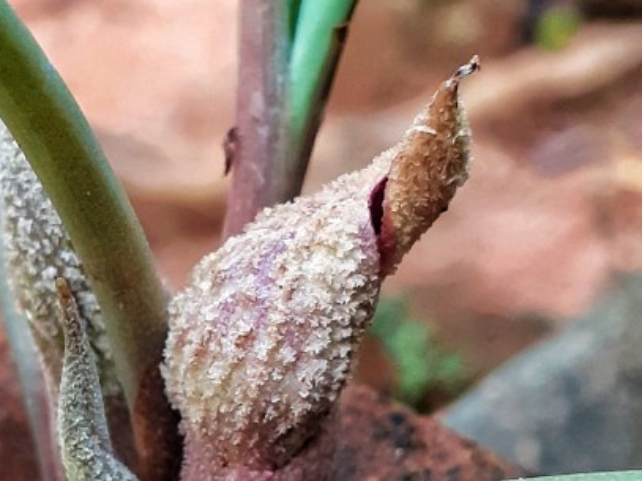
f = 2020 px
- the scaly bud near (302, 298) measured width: 14 millimetres.
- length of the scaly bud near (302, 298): 42 millimetres.
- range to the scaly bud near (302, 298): 178 millimetres.
